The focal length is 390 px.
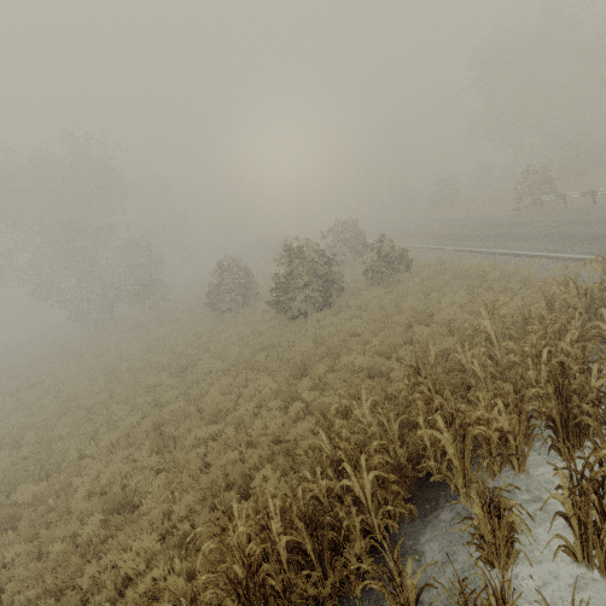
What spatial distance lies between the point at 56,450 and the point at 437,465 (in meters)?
12.6

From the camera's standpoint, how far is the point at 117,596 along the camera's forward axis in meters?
6.59

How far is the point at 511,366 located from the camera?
9.05 meters

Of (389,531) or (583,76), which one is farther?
(583,76)

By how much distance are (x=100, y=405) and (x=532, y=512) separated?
49.6ft

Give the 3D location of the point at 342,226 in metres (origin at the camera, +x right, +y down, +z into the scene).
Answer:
(2.89, -5.59, 27.83)

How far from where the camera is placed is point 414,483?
22.9ft

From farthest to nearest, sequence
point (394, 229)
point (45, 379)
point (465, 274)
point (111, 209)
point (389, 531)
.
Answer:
point (394, 229) > point (111, 209) > point (45, 379) > point (465, 274) > point (389, 531)

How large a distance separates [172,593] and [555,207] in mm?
28348

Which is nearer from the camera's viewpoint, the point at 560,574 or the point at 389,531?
the point at 560,574

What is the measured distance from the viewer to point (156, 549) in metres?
6.98

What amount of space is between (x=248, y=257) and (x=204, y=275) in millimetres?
7571

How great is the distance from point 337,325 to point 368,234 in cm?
2818

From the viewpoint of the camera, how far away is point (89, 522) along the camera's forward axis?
316 inches

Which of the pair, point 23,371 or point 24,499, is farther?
point 23,371

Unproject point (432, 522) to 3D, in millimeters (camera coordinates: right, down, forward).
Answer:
(2059, 3450, 6173)

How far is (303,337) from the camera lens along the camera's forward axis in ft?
51.6

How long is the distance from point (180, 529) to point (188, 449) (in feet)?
9.45

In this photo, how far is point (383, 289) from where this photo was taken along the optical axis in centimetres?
1770

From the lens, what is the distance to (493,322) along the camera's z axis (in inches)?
363

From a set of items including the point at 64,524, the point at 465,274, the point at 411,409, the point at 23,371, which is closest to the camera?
the point at 411,409

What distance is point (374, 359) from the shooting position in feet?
36.9
